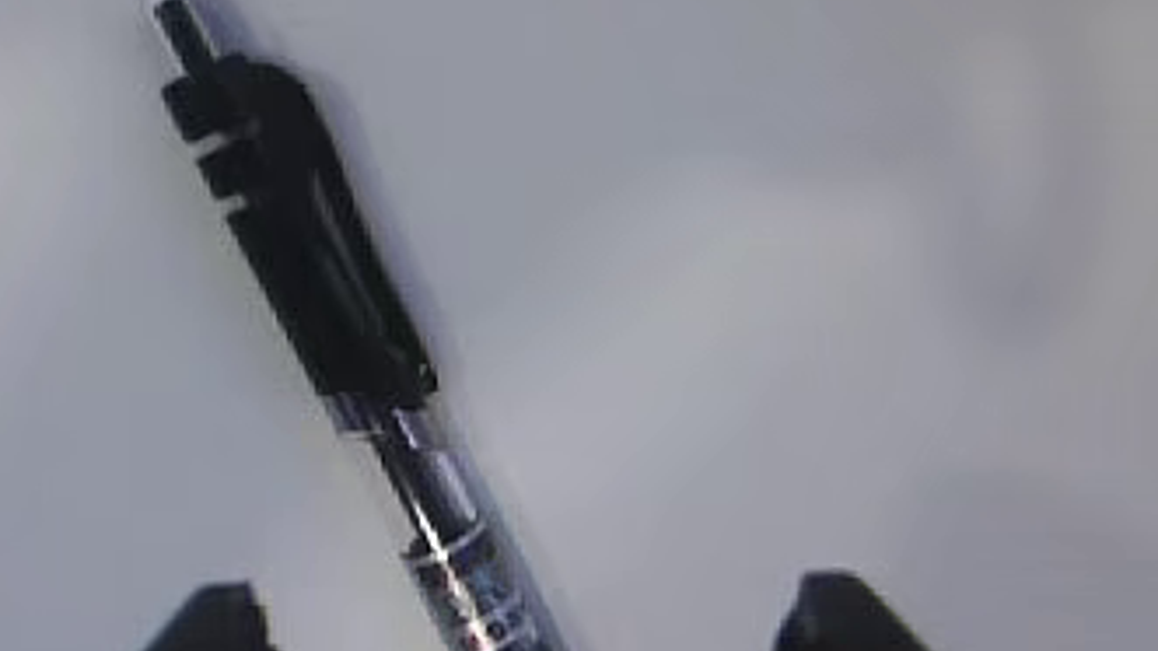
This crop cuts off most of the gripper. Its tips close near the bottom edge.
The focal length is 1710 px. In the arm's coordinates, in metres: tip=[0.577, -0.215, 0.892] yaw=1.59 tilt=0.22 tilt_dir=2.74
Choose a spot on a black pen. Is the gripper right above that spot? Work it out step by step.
Black pen: at (239, 110)
Where the gripper would land: (431, 289)
Gap right in the image ≈ -0.023 m
Gap up in the image ≈ 0.024 m
Image right, in the arm's axes = (cos(yaw), sin(yaw)) = (cos(1.59), sin(1.59)) = (-0.019, 1.000)
Image up, in the arm's axes = (-sin(yaw), cos(yaw)) = (-1.000, -0.019)
Move = gap right × image right + gap up × image up = -0.023 × (-0.019, 1.000) + 0.024 × (-1.000, -0.019) = (-0.024, -0.023) m
Goal = tip + move = (0.577, -0.215) + (-0.024, -0.023) = (0.553, -0.238) m
Distance to move = √((-0.024)² + (-0.023)²) = 0.033 m
Lined up (within 0.02 m)? 0.033 ≥ 0.02, so no
